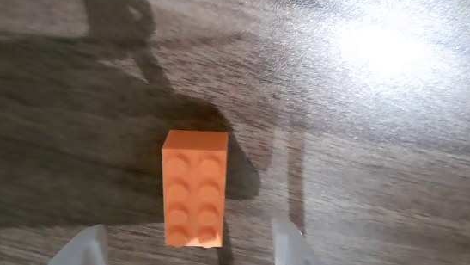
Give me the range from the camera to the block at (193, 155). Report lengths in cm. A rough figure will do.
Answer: 7
